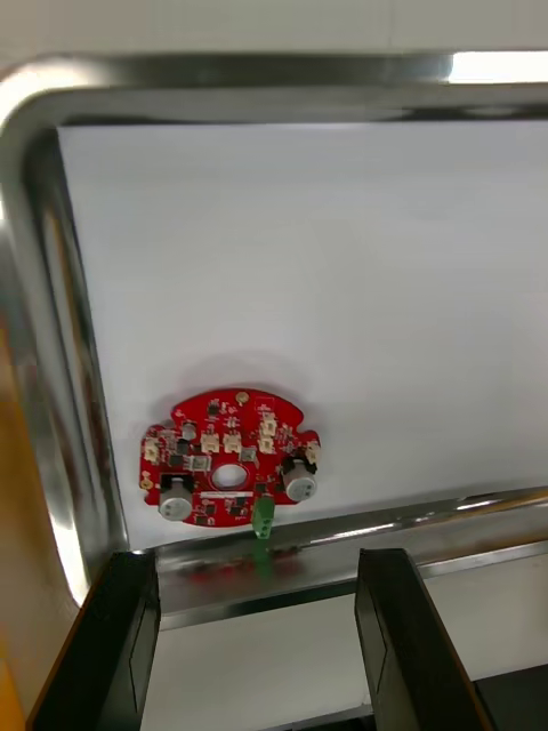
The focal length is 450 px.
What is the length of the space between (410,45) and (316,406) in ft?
0.572

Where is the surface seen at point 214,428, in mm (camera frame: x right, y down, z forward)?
(-24, 36, 218)

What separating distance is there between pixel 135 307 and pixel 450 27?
190mm

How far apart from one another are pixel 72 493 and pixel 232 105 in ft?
0.607

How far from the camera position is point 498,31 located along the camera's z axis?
20.3 cm

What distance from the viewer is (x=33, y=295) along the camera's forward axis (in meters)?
0.181

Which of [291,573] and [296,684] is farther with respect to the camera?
[296,684]

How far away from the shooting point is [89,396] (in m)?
0.210

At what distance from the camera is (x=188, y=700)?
291 mm

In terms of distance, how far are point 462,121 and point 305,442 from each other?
0.171 m

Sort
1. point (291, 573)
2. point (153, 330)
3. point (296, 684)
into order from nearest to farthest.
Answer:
point (153, 330) → point (291, 573) → point (296, 684)

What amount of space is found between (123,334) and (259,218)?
82mm

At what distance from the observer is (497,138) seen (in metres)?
0.212

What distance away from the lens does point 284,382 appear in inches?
9.12

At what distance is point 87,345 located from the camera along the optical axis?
205 millimetres

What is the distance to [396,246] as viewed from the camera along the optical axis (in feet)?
0.721

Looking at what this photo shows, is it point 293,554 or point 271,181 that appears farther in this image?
point 293,554

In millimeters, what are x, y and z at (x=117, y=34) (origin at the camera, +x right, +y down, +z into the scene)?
(-58, -128, 178)

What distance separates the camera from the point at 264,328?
0.725ft

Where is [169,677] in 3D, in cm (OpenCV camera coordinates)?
(-5.9, 20.5, 28.2)

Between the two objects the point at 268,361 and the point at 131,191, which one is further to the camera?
the point at 268,361

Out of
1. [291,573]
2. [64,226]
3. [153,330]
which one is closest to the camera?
[64,226]

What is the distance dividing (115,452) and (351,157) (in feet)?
0.598
